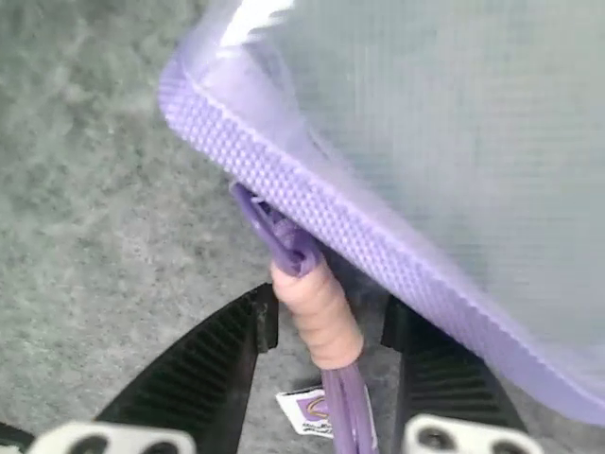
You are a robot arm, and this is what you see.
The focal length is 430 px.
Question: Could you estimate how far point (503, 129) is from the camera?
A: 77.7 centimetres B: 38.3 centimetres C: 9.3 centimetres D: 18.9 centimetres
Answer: C

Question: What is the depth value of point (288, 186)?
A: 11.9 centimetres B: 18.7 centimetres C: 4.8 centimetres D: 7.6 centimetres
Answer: D

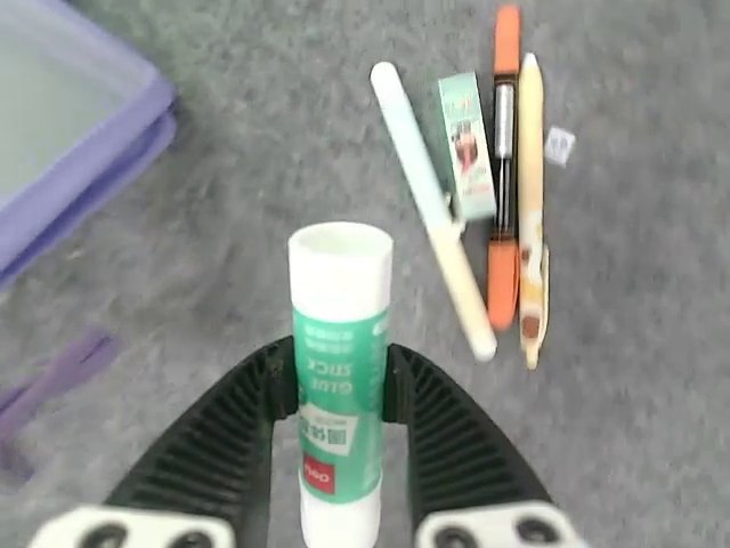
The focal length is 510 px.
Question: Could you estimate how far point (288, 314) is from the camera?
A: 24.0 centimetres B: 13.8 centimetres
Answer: A

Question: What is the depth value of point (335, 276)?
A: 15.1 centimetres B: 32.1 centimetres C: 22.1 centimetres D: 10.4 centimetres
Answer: D

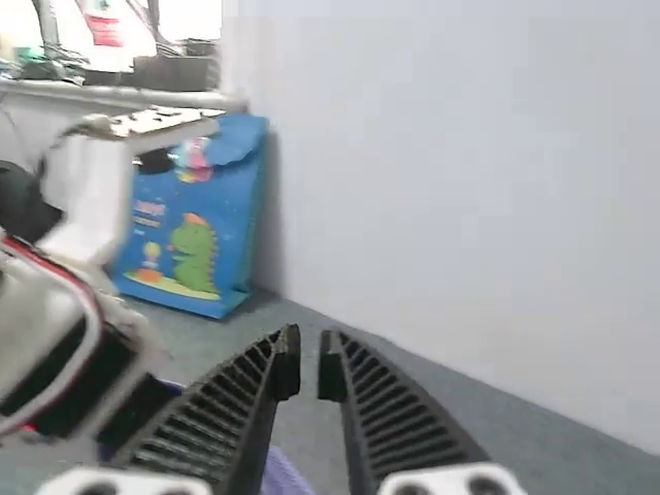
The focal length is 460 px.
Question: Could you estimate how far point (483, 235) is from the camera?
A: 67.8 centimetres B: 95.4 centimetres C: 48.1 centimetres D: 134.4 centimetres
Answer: C

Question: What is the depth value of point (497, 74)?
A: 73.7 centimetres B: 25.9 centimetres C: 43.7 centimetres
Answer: C

